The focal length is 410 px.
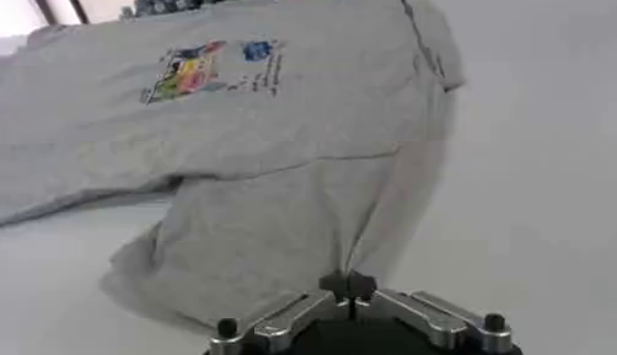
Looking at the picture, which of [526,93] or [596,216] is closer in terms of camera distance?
[596,216]

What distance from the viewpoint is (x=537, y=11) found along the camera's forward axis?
1.473 feet

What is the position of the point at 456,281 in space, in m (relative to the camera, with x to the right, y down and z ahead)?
(0.082, 0.058, 0.218)

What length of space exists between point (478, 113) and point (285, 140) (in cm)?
16.1

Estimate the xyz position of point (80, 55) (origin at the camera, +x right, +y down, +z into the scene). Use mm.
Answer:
(-308, -164, 580)

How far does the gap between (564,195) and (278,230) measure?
186 mm

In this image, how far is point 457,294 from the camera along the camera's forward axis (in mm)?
213

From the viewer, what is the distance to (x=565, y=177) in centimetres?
25.9

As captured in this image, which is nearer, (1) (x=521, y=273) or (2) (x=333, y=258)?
(1) (x=521, y=273)

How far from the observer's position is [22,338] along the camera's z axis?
0.25 metres

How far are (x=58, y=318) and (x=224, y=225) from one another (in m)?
0.11

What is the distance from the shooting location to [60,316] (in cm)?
25.5

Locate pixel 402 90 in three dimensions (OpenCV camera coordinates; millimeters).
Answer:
(86, -80, 372)

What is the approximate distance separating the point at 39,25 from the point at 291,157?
2445 mm

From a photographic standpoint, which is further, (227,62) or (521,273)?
(227,62)

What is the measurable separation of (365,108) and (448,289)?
7.47 inches

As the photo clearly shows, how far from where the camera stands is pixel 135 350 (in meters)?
0.23

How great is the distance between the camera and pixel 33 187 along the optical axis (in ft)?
1.17

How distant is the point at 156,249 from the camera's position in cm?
27.4

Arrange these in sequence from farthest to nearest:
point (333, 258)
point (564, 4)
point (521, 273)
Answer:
1. point (564, 4)
2. point (333, 258)
3. point (521, 273)

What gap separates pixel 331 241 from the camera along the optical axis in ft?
0.84

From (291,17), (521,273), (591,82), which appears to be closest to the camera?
(521,273)

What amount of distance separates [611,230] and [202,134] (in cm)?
31.8
